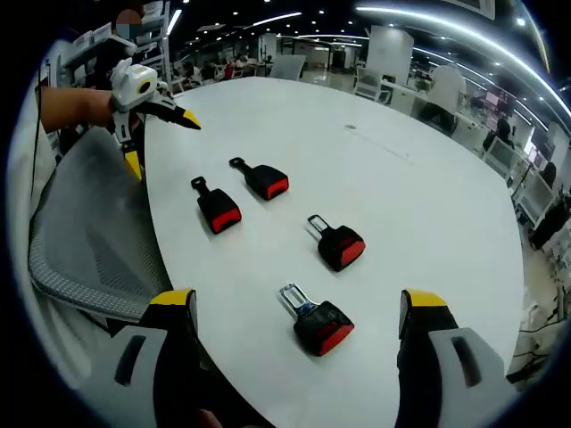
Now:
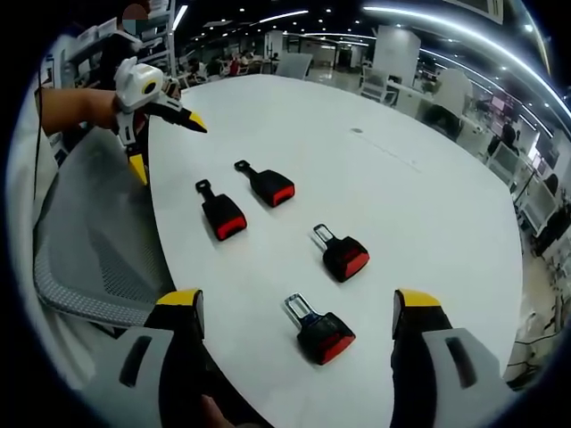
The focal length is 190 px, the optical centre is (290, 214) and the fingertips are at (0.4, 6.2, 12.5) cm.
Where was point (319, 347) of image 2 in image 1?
[316, 337]
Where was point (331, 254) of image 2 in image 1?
[326, 244]
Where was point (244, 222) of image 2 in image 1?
[238, 215]
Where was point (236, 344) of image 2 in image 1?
[232, 336]
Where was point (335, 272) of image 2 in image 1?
[330, 261]
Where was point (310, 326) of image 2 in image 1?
[307, 316]
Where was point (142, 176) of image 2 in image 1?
[137, 173]
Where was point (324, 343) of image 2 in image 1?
[321, 333]
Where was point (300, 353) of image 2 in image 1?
[296, 344]
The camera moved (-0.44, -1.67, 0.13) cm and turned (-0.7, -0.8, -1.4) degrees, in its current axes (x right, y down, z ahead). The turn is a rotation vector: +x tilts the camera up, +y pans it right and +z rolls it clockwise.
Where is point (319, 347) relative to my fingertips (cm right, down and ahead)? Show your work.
In image 1: (316, 337)
Lens distortion: too large to triangulate
Depth by eye: about 16.0 cm
Right of the camera: about 3.0 cm
Down from the camera: about 13.8 cm
From the fingertips = (right, down, depth) - fingertips = (3.0, 13.8, 16.0) - (0.4, 6.2, 12.5) = (2.6, 7.6, 3.5) cm
If I closed now, would that point be between the fingertips? no
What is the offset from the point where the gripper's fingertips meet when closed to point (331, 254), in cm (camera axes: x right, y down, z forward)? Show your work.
In image 1: (326, 244)
Lens distortion: too large to triangulate
Depth by eye: about 24.3 cm
Right of the camera: about 5.4 cm
Down from the camera: about 5.3 cm
From the fingertips = (right, down, depth) - fingertips = (5.4, 5.3, 24.3) - (0.4, 6.2, 12.5) = (5.0, -0.9, 11.8) cm
If I closed now, would that point be between the fingertips? no
